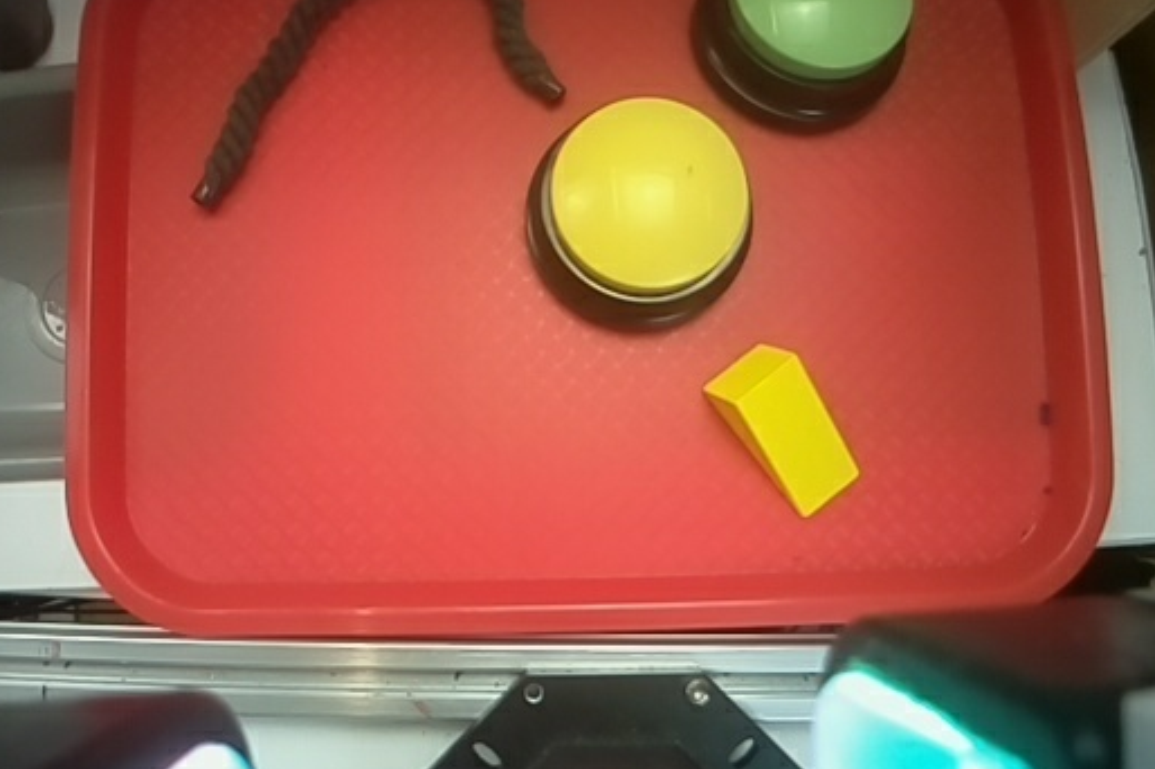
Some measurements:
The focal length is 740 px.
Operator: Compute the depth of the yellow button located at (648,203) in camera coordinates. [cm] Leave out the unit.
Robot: 26
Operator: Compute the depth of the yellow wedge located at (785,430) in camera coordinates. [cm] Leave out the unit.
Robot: 28
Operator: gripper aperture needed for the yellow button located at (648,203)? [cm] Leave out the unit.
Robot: 7
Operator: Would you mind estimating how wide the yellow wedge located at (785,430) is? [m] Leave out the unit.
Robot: 0.03
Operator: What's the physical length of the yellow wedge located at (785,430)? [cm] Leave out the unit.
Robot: 6
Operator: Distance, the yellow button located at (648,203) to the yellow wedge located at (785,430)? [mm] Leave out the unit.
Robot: 97
